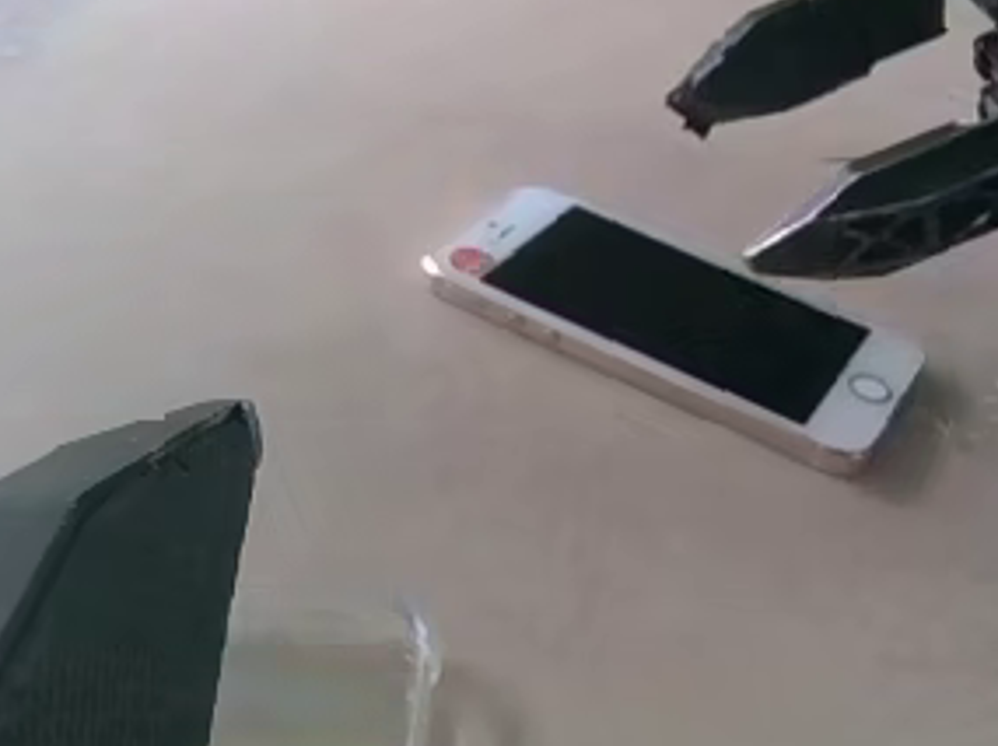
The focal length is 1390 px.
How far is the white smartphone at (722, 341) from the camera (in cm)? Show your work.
Real size ≈ 11.6 cm
Edges: (469, 230), (892, 416)
Size in pixels = √((892 - 469)² + (416 - 230)²) = 462 px
Depth = focal length · real size / size in pixels = 1390 · 11.6 / 462 = 34.9 cm
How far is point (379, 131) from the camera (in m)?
0.393
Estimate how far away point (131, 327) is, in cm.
30.3
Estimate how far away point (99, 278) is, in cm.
31.5
